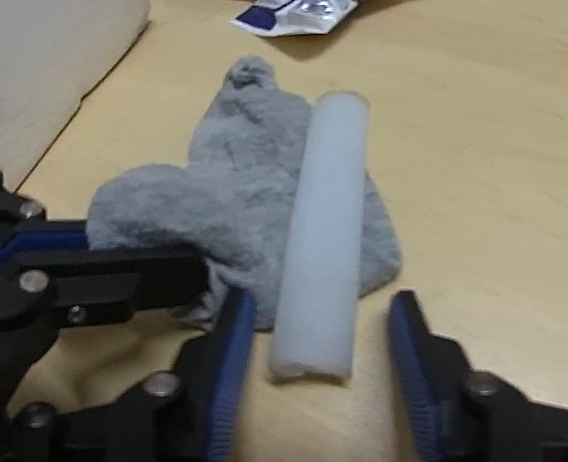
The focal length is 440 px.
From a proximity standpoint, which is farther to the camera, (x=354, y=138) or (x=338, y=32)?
(x=338, y=32)

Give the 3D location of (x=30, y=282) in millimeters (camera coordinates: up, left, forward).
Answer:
(-13, 57, 86)

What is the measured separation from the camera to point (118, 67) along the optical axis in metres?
0.238

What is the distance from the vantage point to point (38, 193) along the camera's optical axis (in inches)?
7.47

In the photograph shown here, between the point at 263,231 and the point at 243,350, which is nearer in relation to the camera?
the point at 243,350

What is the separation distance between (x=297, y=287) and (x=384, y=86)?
0.112 metres

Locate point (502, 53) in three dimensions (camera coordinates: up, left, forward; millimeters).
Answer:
(89, -111, 189)

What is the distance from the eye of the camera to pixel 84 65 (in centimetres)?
21.2

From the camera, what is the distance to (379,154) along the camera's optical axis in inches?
6.52

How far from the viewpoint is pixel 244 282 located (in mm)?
124

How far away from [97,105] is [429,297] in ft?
0.645

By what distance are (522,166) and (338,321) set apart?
9.8 centimetres

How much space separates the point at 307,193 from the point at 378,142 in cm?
4.9

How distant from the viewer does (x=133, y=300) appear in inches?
4.08

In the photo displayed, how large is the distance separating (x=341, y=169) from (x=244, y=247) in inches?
1.66

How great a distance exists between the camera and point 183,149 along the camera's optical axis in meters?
0.187

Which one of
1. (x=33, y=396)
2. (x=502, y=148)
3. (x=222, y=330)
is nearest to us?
(x=222, y=330)

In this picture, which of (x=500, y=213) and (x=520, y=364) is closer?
(x=520, y=364)

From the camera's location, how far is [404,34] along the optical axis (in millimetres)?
208

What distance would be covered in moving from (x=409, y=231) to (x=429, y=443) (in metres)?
0.084

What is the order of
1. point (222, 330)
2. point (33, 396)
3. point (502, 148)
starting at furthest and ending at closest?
point (502, 148) → point (33, 396) → point (222, 330)

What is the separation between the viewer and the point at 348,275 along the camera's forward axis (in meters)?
0.123

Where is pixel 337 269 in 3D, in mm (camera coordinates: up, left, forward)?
(-11, -15, 123)
